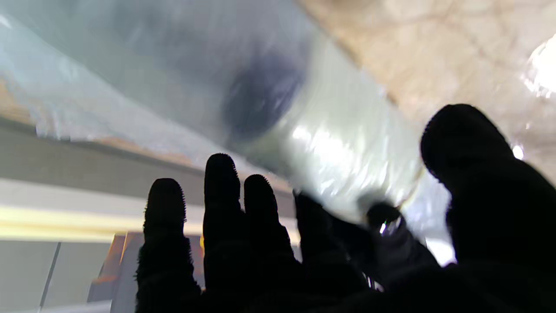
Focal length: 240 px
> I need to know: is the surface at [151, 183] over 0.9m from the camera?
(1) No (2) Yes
1
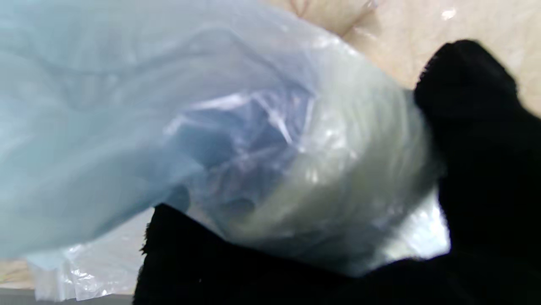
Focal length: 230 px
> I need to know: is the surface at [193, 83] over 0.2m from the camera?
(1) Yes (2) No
2
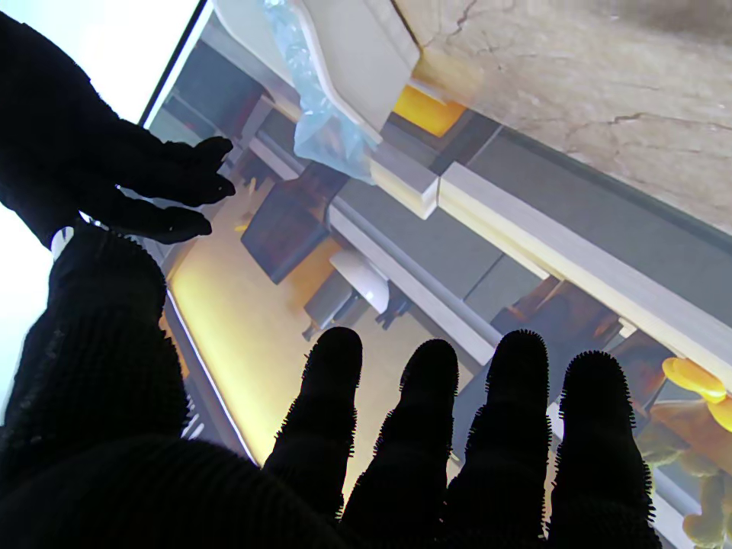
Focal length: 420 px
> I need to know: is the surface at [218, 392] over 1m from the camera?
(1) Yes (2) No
2
